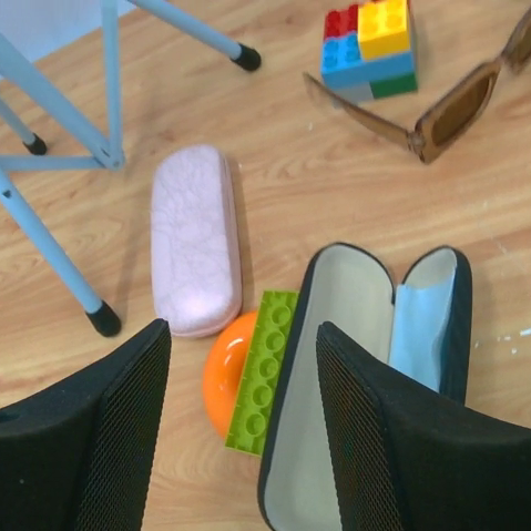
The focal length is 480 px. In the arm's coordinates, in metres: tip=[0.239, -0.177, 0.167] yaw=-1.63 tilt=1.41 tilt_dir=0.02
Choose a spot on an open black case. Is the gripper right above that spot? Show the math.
Open black case: at (335, 283)
Going straight down, the gripper lands at: (352, 430)
Error right in the picture ≈ 0.007 m, ignoring height (the point only appears left of the landing spot because of the viewpoint)
Error up in the picture ≈ 0.073 m
Picture right, in the arm's axes = (cos(yaw), sin(yaw)) = (cos(-1.63), sin(-1.63)) = (-0.059, -0.998)
Picture up, in the arm's axes = (-sin(yaw), cos(yaw)) = (0.998, -0.059)
Move = error right × picture right + error up × picture up = 0.007 × (-0.059, -0.998) + 0.073 × (0.998, -0.059) = (0.072, -0.011) m
New position = tip + move = (0.239, -0.177) + (0.072, -0.011) = (0.311, -0.188) m
Length of the move = √(0.072² + (-0.011)²) = 0.073 m
Lined up (within 0.02 m)? 0.073 ≥ 0.02, so no
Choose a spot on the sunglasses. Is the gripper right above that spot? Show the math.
Sunglasses: at (453, 109)
Going straight down, the gripper lands at: (352, 430)
Error right in the picture ≈ 0.089 m
Error up in the picture ≈ 0.181 m
Picture right, in the arm's axes = (cos(yaw), sin(yaw)) = (cos(-1.63), sin(-1.63)) = (-0.059, -0.998)
Picture up, in the arm's axes = (-sin(yaw), cos(yaw)) = (0.998, -0.059)
Move = error right × picture right + error up × picture up = 0.089 × (-0.059, -0.998) + 0.181 × (0.998, -0.059) = (0.175, -0.100) m
New position = tip + move = (0.239, -0.177) + (0.175, -0.100) = (0.414, -0.277) m
Length of the move = √(0.175² + (-0.100)²) = 0.202 m
Lined up (within 0.02 m)? 0.202 ≥ 0.02, so no
